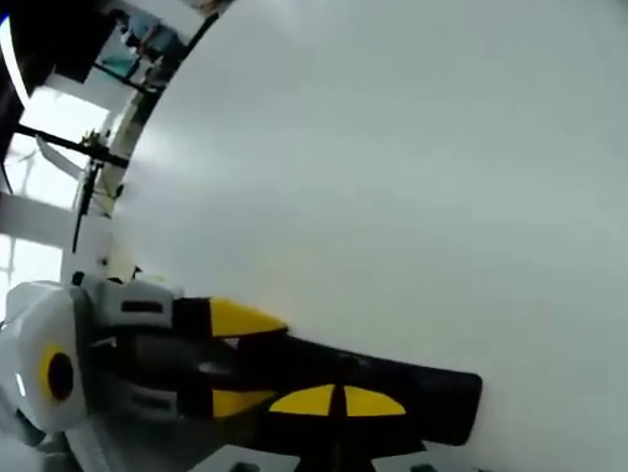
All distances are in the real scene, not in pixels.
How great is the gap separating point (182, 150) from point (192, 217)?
149 mm

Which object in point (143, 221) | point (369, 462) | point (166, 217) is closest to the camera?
point (369, 462)

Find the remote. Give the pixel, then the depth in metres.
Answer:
(414,380), 0.099 metres

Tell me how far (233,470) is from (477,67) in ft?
0.807

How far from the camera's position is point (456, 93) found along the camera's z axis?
14.0cm

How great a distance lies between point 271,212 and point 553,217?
19.2 cm

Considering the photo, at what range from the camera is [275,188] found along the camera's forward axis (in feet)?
0.686

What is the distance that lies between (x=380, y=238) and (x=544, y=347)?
11.2cm

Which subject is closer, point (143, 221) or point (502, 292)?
point (502, 292)

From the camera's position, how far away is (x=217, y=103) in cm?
33.3

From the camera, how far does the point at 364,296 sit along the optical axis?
14.6cm

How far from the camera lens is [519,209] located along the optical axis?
0.107 metres

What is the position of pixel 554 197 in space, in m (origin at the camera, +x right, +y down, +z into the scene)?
(0.127, -0.025, 0.095)

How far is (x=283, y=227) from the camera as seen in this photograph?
194 millimetres

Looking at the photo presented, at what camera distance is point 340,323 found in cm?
15.0

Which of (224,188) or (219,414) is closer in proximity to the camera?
(219,414)

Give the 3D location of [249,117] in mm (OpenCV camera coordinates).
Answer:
(-73, -133, 265)

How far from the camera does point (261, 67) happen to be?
0.291 m
